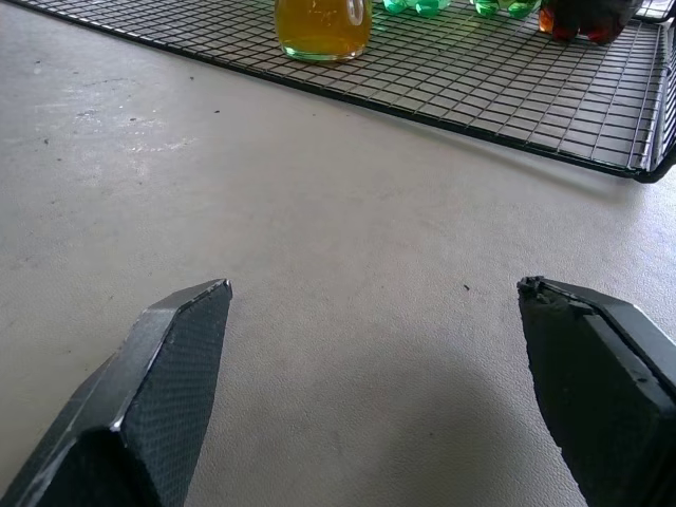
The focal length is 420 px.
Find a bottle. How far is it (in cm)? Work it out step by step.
Position in the image: (318, 31)
Endpoints: (277, 30), (370, 30)
Span in the image = 370 - 277 = 93 px
Real span ~ 5.7 cm
Depth = focal length * real span / span in the image = 420 * 5.7 / 93 = 25.7 cm
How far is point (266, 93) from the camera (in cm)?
23.8
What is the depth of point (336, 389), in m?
0.101
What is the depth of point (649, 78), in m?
0.255
